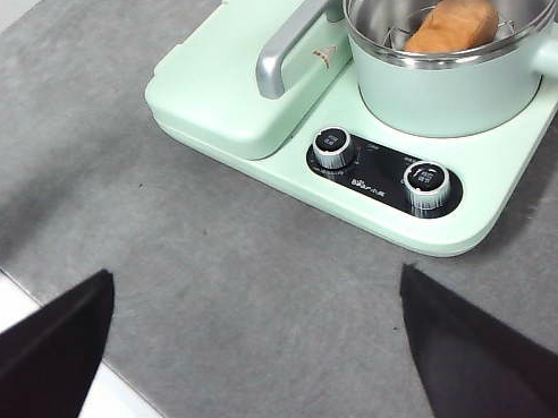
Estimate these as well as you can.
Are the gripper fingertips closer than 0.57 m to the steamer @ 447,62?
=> yes
